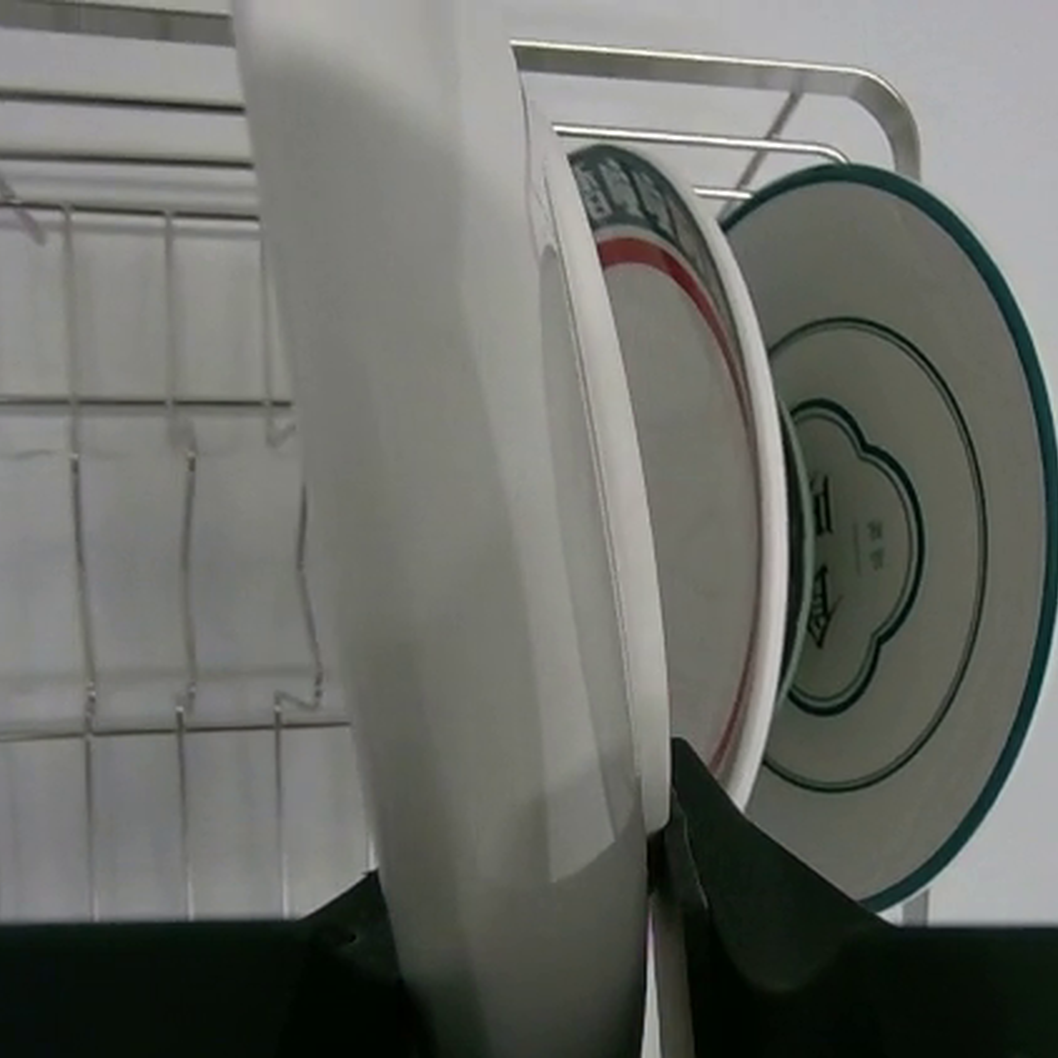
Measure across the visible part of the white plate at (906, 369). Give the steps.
Real size ≈ 16.5 cm
Edges: (886, 171), (914, 890)
Apparent size = √((914 − 886)² + (890 − 171)²) = 720 px
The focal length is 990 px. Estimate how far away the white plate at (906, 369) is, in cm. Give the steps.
Depth = focal length × real size / apparent size = 990 × 16.5 / 720 = 22.7 cm
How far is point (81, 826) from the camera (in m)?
0.344
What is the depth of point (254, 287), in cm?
35.0
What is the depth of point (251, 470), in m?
0.351
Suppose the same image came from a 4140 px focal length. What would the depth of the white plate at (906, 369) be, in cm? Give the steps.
Depth = focal length × real size / apparent size = 4140 × 16.5 / 720 = 94.9 cm
